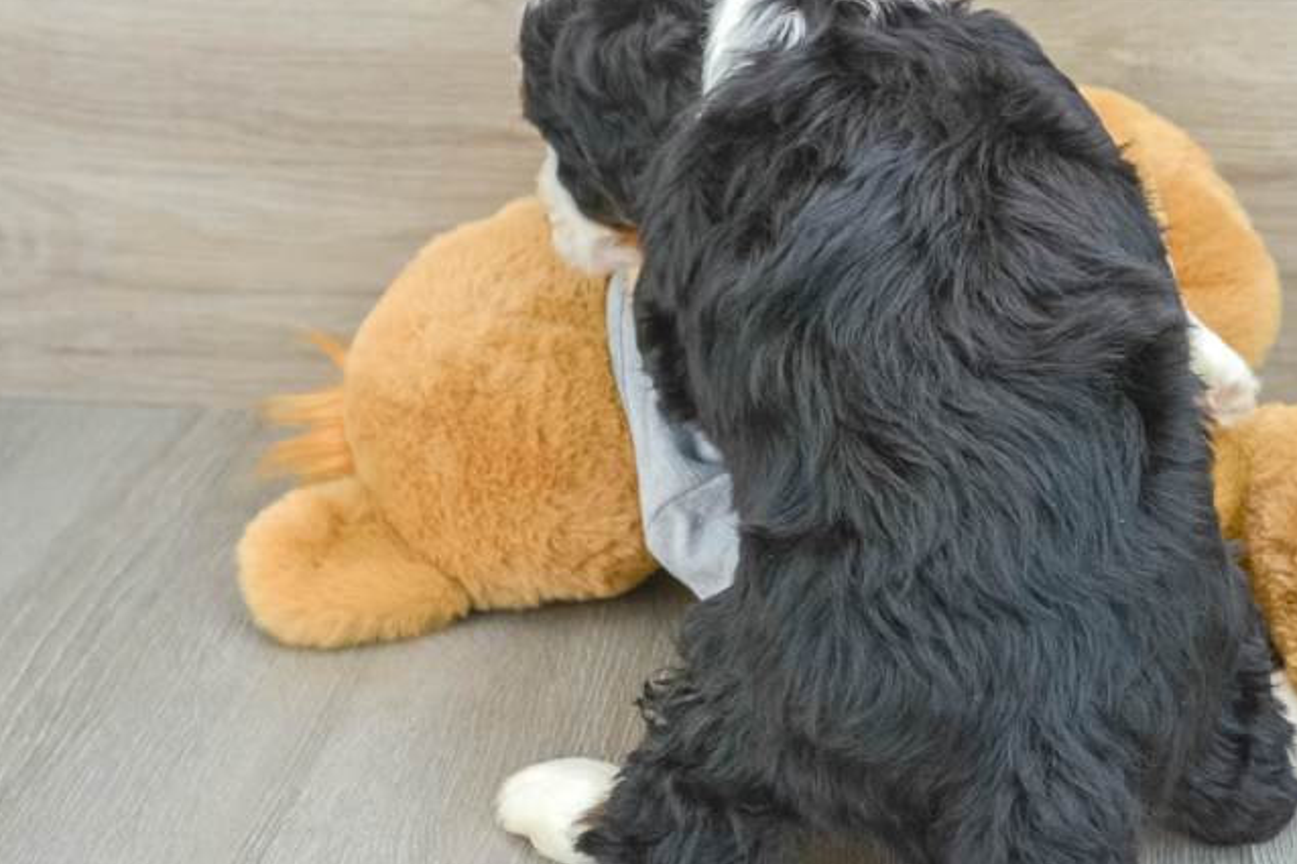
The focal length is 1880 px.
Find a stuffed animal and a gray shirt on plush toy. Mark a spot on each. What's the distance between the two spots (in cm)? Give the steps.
Stuffed animal: pixel (553, 476), depth ≈ 68.7 cm
Gray shirt on plush toy: pixel (671, 468), depth ≈ 64.9 cm
Gap in the image plane ≈ 4.8 cm
Depth gap = 68.7 − 64.9 = 3.8 cm
Distance = √(gap in the image plane² + depth gap²) = √(4.8² + 3.8²) = 6.1 cm
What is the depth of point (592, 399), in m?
0.686
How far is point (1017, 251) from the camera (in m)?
0.526
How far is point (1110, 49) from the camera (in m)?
0.757
